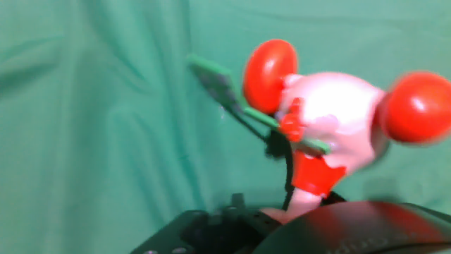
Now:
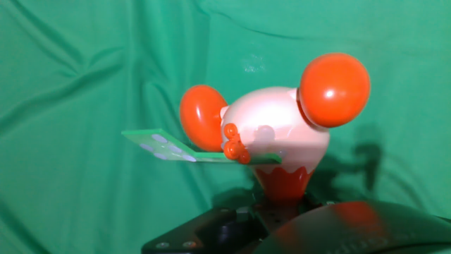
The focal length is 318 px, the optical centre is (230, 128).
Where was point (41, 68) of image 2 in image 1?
out of view
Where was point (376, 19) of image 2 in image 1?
out of view
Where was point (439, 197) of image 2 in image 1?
out of view
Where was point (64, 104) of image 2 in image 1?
out of view
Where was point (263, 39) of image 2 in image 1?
[268, 21]
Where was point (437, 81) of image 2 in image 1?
out of view
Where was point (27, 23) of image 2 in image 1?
out of view
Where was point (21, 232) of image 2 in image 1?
out of view
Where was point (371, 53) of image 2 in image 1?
[418, 37]
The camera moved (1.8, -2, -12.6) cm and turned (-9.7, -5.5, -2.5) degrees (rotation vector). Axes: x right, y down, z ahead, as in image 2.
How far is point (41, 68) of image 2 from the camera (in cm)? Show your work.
Same point in image 1: out of view, so can't triangulate
Depth by eye ≈ 35.9 cm
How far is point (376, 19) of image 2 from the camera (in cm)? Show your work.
Same point in image 1: out of view, so can't triangulate
Depth by eye ≈ 33.3 cm
